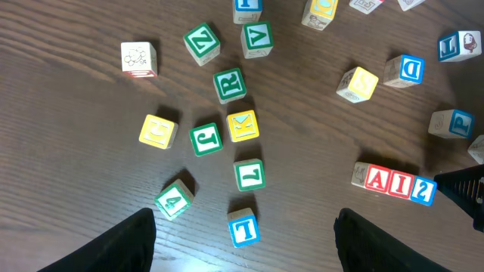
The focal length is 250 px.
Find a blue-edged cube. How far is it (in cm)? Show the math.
Pixel: (243, 221)
Edge pixels: (230, 231), (256, 224)
Size in pixels = √((256 − 230)² + (231 − 224)²) = 27 px
Actual size ≈ 2.9 cm
Distance = focal length × actual size ÷ size in pixels = 250 × 2.9 ÷ 27 = 26.9 cm
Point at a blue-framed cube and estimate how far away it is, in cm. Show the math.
Pixel: (422, 196)
Edge pixels: (420, 203), (427, 179)
Size in pixels = √((427 − 420)² + (203 − 179)²) = 25 px
Actual size ≈ 3.1 cm
Distance = focal length × actual size ÷ size in pixels = 250 × 3.1 ÷ 25 = 31.0 cm
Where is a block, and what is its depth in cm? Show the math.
Pixel: (202, 42)
Edge pixels: (190, 53), (215, 35)
Size in pixels = √((215 − 190)² + (53 − 35)²) = 31 px
Actual size ≈ 3.4 cm
Distance = focal length × actual size ÷ size in pixels = 250 × 3.4 ÷ 31 = 27.4 cm
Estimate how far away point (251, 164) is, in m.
0.27
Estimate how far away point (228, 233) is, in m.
0.29
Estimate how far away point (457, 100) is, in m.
0.33
